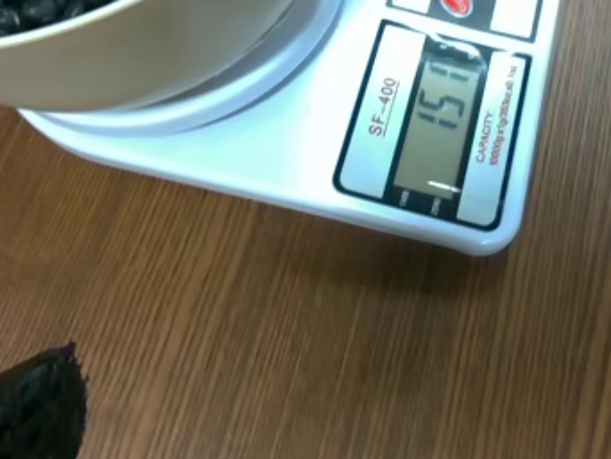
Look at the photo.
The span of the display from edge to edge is 2.0 centimetres.
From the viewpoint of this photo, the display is 19.9 centimetres away.
